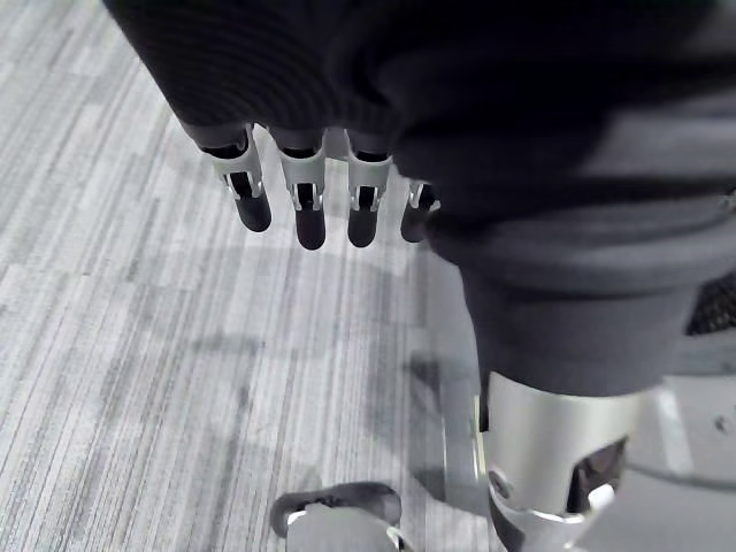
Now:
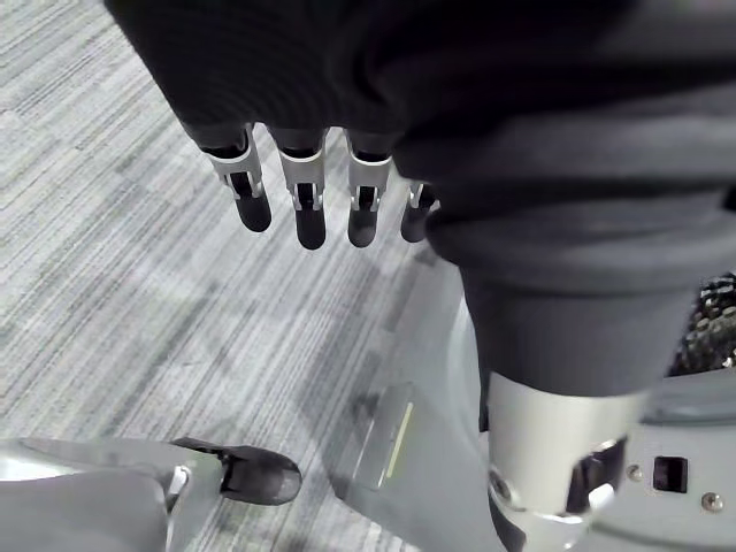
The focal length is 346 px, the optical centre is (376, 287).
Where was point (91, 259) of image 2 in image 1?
[139, 369]
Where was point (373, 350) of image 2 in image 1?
[415, 351]
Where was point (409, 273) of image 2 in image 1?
[419, 265]
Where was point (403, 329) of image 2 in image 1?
[436, 323]
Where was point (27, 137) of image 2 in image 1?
[38, 282]
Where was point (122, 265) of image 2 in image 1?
[168, 363]
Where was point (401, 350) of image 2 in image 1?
[442, 343]
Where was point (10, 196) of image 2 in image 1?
[46, 341]
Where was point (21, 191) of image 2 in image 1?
[53, 333]
